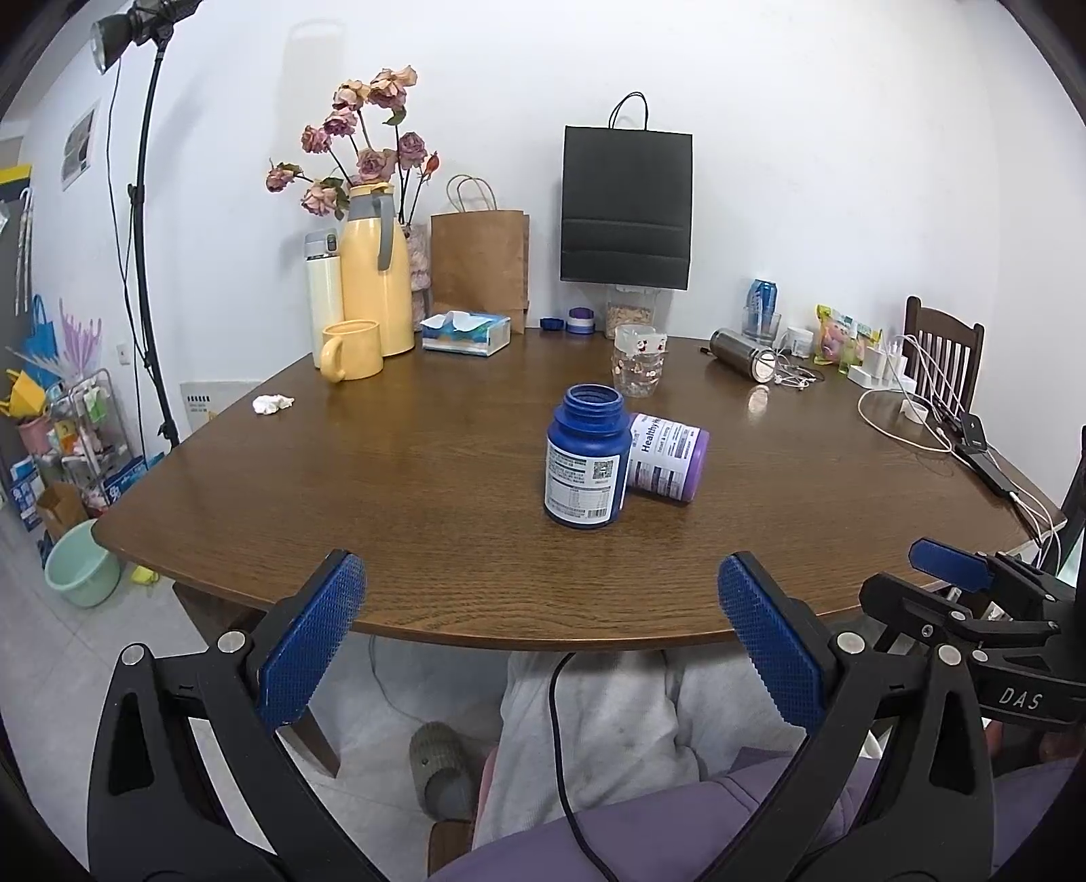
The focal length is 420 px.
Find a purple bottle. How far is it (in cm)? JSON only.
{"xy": [666, 456], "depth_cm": 31.7}
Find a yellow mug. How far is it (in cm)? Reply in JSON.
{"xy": [351, 348], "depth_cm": 56.2}
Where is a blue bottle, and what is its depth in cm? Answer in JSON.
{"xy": [586, 465], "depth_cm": 28.2}
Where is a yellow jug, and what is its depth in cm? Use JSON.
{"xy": [375, 271], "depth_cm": 61.0}
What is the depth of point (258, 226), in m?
0.821
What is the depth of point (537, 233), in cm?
83.4
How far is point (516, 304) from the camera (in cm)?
84.0
